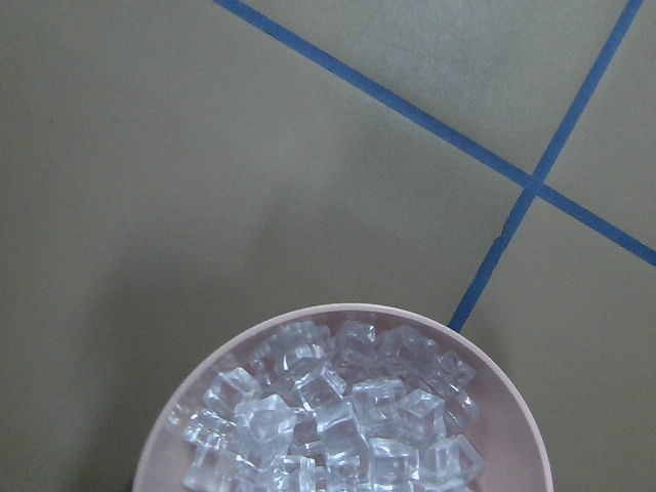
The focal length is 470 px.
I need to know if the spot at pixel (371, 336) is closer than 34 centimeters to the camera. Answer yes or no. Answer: Yes
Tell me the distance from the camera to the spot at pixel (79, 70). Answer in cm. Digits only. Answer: 31.3
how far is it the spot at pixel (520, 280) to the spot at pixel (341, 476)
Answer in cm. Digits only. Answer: 17.7
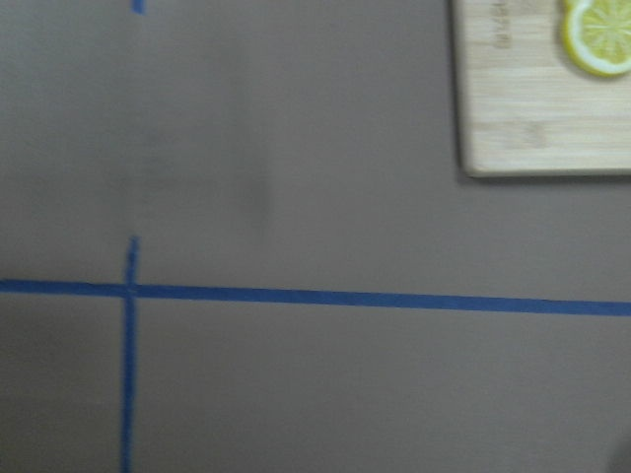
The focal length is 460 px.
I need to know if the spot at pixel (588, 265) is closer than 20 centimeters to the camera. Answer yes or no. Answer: No
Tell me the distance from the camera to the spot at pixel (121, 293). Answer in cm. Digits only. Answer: 33.8
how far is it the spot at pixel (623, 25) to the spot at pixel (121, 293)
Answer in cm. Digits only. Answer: 40.3
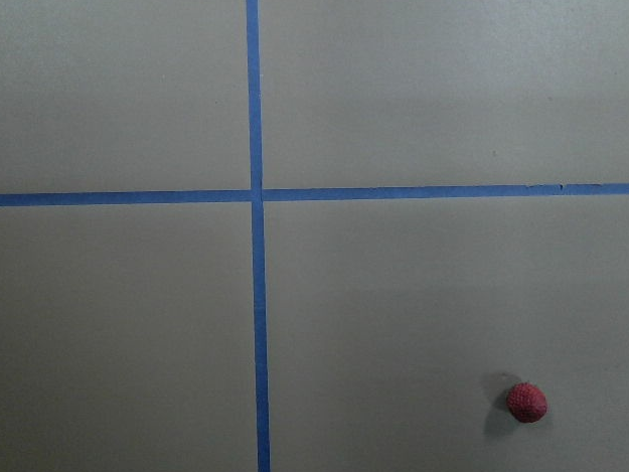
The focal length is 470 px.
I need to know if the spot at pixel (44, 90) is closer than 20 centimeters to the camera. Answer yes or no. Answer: No
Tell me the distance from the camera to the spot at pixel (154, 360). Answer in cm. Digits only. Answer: 37.5
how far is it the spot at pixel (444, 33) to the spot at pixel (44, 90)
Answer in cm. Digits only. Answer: 33.7
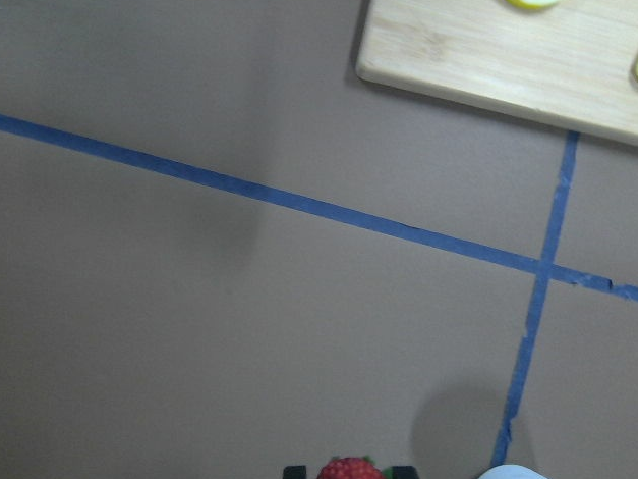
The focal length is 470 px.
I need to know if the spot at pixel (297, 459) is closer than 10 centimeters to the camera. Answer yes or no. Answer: No
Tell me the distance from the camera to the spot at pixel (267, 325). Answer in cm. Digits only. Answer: 30.2
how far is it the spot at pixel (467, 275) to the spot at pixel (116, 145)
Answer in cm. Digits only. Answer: 24.2
